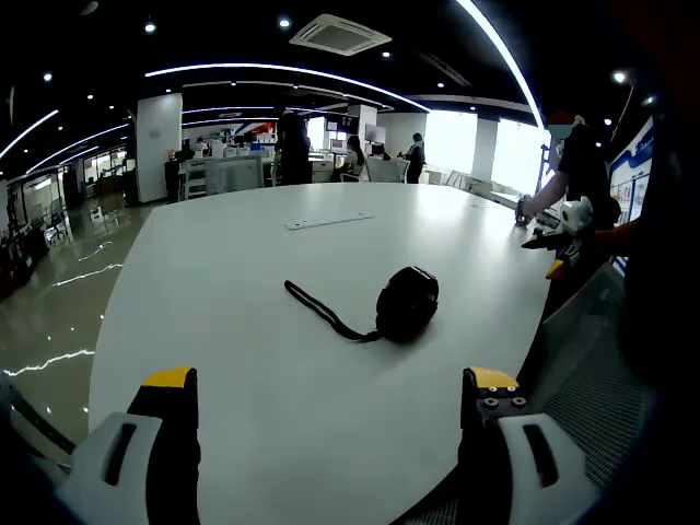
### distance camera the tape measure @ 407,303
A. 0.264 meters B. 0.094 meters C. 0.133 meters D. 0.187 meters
A. 0.264 meters

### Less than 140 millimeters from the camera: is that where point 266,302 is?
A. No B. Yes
A. No

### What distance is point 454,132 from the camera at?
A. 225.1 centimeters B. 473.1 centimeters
B. 473.1 centimeters

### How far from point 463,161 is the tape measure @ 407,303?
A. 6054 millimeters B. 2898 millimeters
A. 6054 millimeters

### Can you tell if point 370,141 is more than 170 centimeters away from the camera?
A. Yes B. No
A. Yes

